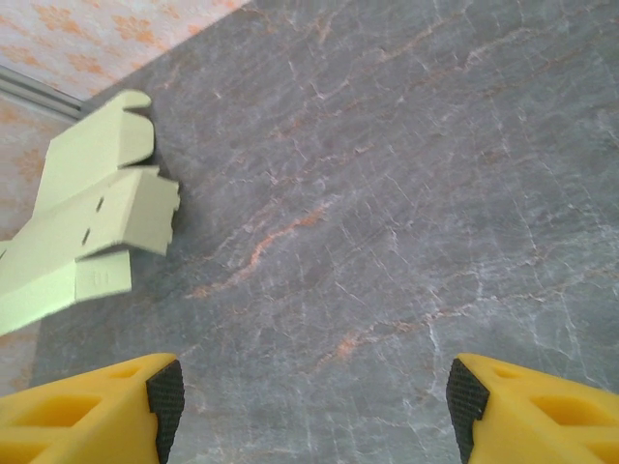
Query: I want the one farther from the camera, the spot at 216,261 or the spot at 268,419.
(1) the spot at 216,261 (2) the spot at 268,419
Result: (1) the spot at 216,261
Query: I want the one farther from the camera, the spot at 9,337 or the spot at 318,202.
(1) the spot at 9,337 (2) the spot at 318,202
Result: (1) the spot at 9,337
Query: I want the one farther from the camera, the spot at 250,131 or the spot at 12,340.
(1) the spot at 250,131 (2) the spot at 12,340
Result: (2) the spot at 12,340
Query: i need the depth for the spot at 471,102
(1) 114.1 cm (2) 52.0 cm (3) 23.7 cm
Result: (3) 23.7 cm
Query: How long would a straight line from the spot at 216,261 to the spot at 268,419 be?
(1) 43.7 cm (2) 30.3 cm (3) 14.5 cm (4) 20.9 cm
Result: (3) 14.5 cm
